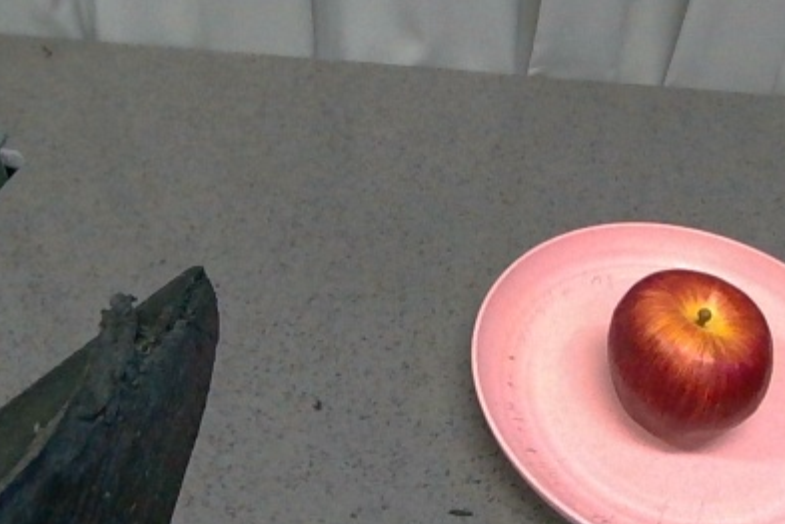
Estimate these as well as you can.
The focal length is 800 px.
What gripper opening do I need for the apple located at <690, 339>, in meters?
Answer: 0.076
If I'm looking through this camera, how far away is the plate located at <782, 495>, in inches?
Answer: 15.0
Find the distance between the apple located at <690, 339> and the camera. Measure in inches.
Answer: 14.7
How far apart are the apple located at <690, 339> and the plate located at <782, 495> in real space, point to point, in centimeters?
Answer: 9.2
